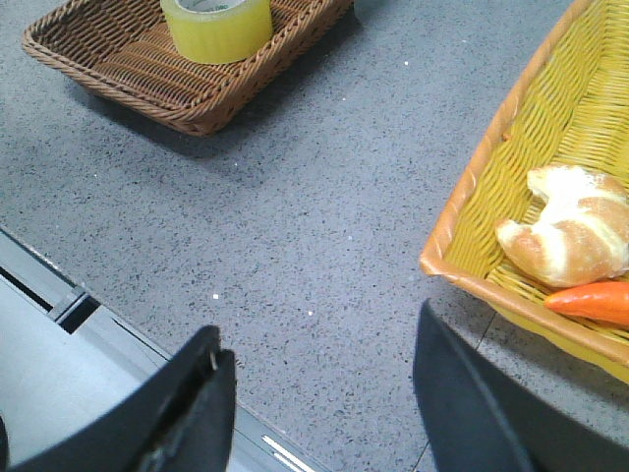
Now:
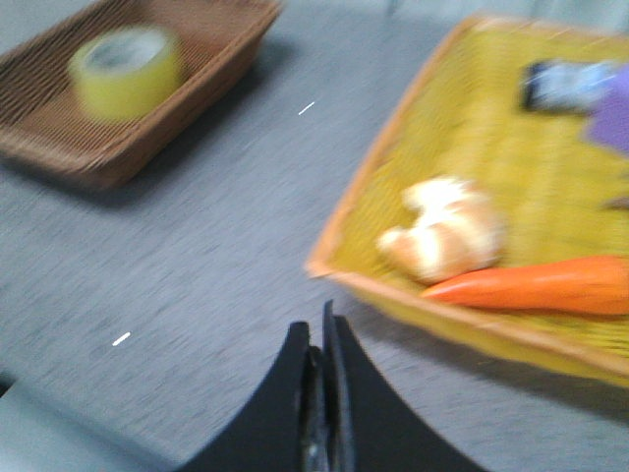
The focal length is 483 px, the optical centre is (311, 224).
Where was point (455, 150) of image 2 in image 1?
[579, 129]
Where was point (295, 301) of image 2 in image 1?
[391, 281]
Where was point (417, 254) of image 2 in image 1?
[541, 255]
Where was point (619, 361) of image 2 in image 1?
out of view
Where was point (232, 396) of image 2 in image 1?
[325, 374]
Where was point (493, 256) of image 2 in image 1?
[626, 266]
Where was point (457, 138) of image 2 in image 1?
[582, 113]
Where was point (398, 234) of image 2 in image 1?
[519, 228]
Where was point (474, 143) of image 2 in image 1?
[602, 121]
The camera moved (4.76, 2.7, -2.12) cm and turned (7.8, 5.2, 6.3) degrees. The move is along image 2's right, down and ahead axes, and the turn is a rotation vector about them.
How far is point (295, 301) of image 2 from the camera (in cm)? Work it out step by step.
Same point in image 1: (391, 281)
Lens distortion: small
Corrected for the turn = (391, 281) rotated by (-7.8, -5.2, -6.3) degrees = (357, 341)
Disparity in x = 357 − 295 = 62 px
Pixels from centre = 357 − 311 = 46 px
Depth = (focal length × move right − pixels from centre × move ahead) / disparity = (483 × 4.76 − 46 × (-2.12)) / 62 = (2299.08 − (-97.52)) / 62 = 2396.6 / 62 = 38.7 cm
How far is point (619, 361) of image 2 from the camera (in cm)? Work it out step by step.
Same point in image 1: out of view, so can't triangulate
Depth by eye ≈ 26.3 cm
